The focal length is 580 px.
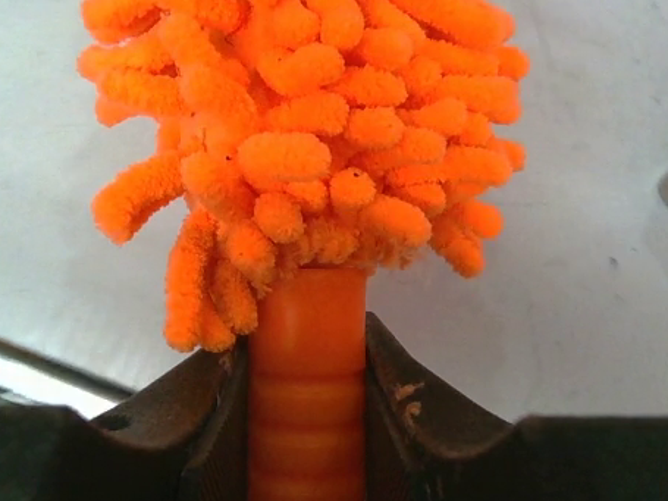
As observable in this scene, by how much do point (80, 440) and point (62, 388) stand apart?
185 mm

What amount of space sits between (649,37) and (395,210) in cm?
17.4

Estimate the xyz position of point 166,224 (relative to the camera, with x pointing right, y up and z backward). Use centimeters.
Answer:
(-6.1, 1.0, -21.0)

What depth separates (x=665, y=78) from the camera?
224 mm

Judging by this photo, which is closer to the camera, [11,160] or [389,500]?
[389,500]

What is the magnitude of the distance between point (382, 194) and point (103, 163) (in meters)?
0.135

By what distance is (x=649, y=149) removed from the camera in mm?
221

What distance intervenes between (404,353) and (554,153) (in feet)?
0.447

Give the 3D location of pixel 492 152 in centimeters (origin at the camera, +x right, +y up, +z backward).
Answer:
(3.2, 2.0, -11.8)

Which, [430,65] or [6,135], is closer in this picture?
[430,65]

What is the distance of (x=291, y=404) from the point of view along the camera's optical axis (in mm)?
116

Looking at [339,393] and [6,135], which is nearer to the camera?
[339,393]

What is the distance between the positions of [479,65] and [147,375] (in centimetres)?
15.3

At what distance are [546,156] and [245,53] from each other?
0.148 metres

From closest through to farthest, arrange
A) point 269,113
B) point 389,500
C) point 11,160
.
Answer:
point 389,500 → point 269,113 → point 11,160

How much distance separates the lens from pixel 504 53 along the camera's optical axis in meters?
0.121

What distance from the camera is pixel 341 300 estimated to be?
0.395ft

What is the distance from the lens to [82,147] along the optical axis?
0.688ft

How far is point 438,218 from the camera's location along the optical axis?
12.3cm

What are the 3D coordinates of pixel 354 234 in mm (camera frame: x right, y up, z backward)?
(4, 3, -116)

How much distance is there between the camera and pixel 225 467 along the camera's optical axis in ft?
0.270

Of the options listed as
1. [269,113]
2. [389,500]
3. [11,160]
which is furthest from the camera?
[11,160]

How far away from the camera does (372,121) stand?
0.106 m
